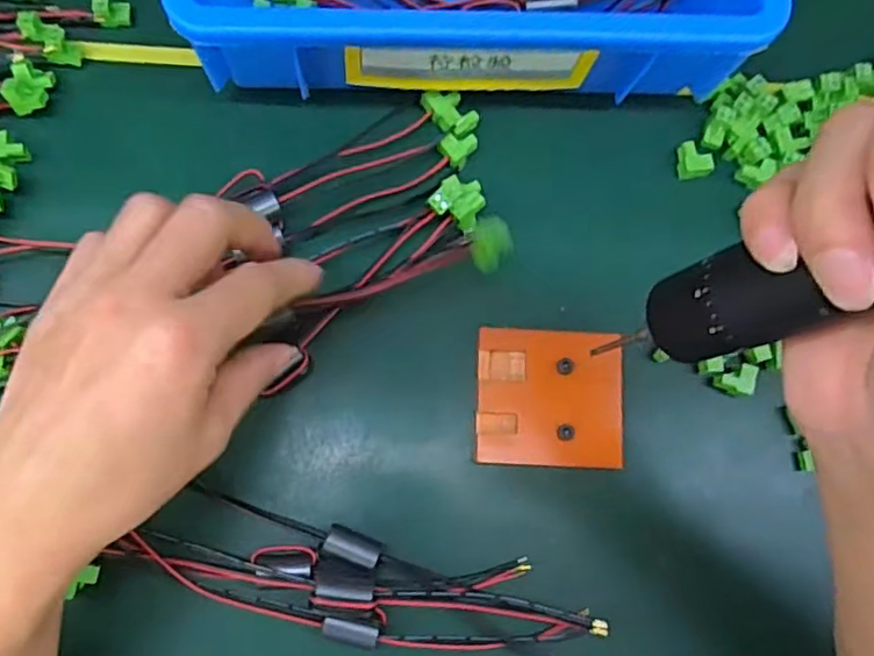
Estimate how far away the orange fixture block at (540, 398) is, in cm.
35.3
